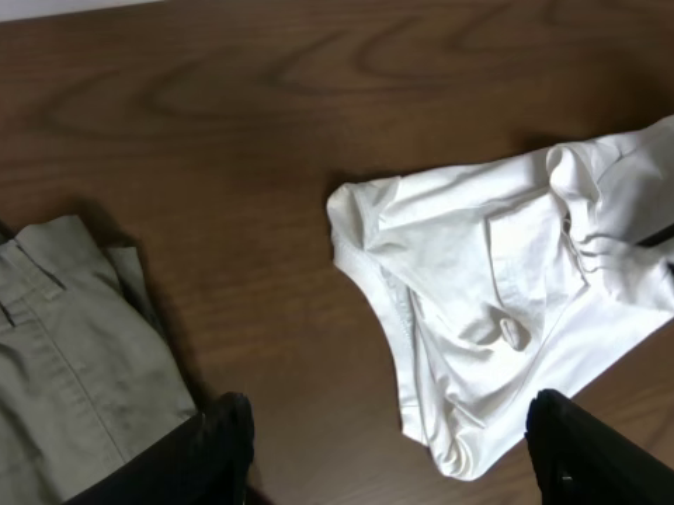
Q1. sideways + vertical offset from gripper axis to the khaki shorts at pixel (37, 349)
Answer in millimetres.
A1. left 211, down 98

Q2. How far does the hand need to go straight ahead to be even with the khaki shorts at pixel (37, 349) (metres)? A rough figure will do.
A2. 0.14

